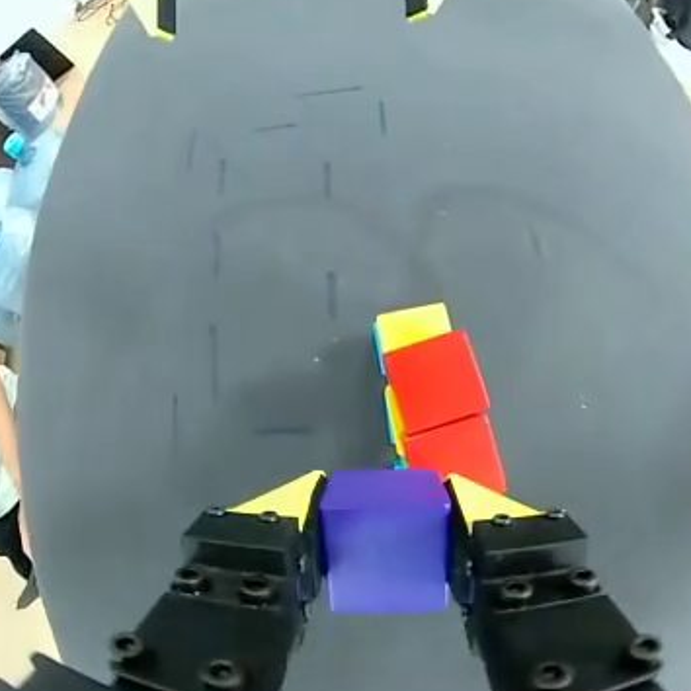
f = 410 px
* **the red plastic cube @ 432,373 width, estimated:** 1.2 inches
* **the purple cube @ 385,518 ↔ the red plastic cube @ 432,373 distance:** 2.5 inches
